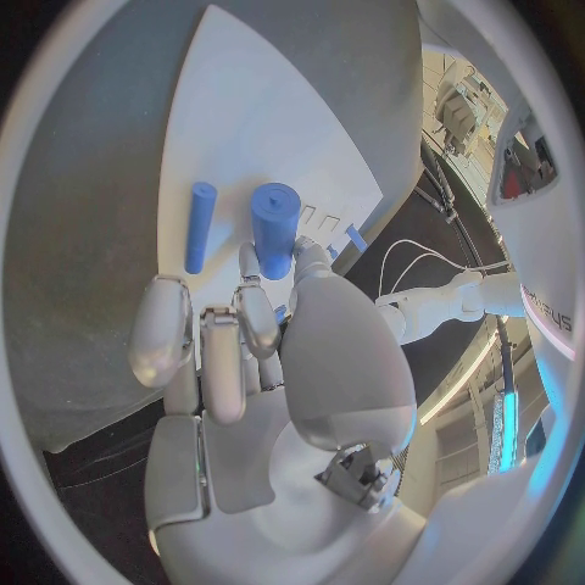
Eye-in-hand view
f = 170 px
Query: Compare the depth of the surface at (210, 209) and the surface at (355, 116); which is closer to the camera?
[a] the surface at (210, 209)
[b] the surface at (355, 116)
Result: a
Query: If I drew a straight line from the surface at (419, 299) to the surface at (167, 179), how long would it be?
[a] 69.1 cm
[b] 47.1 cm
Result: b
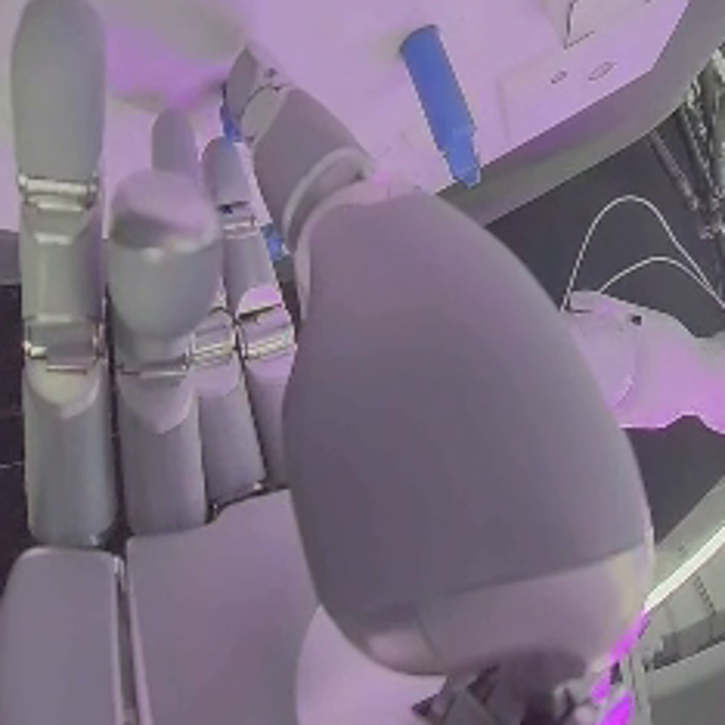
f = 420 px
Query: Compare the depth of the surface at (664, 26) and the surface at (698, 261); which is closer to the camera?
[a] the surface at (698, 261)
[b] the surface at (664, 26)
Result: b
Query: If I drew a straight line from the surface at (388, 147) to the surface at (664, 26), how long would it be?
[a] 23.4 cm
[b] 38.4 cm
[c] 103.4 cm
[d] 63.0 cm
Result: a
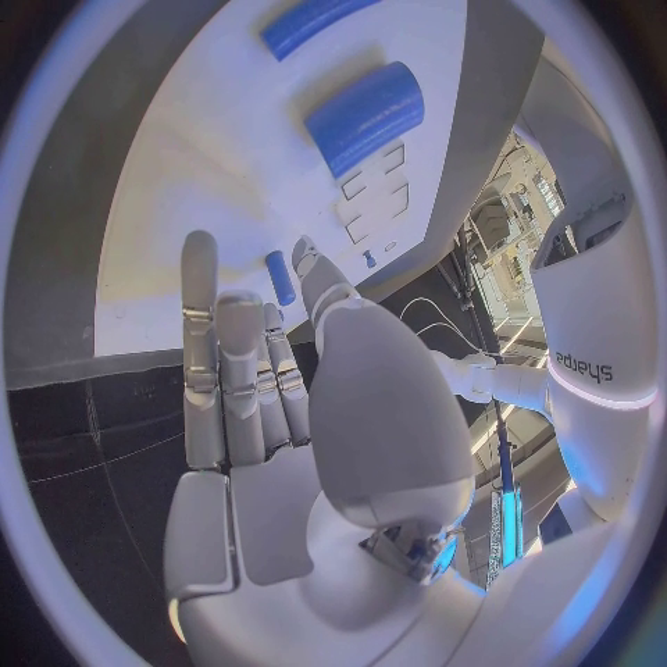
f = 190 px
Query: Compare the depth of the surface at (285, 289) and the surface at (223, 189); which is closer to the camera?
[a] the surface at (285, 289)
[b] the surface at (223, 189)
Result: b
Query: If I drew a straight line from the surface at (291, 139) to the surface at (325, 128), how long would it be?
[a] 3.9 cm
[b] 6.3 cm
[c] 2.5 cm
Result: c
